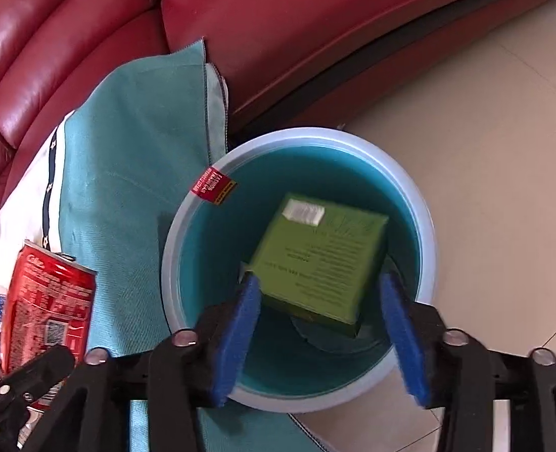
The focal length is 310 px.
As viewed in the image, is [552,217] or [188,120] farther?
[552,217]

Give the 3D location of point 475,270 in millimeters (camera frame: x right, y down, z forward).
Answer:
(388, 97, 523)

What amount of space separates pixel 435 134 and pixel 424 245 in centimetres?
57.0

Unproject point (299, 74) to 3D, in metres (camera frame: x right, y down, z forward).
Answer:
(0.028, -0.230, 0.432)

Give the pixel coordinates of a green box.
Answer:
(321, 255)

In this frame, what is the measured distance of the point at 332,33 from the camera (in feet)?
1.295

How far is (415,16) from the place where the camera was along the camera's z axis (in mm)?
413

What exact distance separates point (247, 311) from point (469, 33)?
0.752m

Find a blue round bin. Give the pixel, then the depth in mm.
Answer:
(421,240), 196 mm

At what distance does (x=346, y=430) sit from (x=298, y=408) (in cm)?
46.5

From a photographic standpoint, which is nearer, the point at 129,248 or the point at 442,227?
the point at 129,248

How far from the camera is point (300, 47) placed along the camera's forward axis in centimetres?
39.8

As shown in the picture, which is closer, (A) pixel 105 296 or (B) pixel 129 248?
(A) pixel 105 296

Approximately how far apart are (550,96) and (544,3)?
1.725ft

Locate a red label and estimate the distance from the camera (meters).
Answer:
(215, 187), 0.297 meters

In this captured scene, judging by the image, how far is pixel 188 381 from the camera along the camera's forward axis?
0.071 metres

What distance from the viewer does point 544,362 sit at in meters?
0.054

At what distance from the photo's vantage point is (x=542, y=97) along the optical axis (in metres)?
0.535

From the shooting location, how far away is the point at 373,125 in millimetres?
711

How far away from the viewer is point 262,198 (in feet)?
1.094
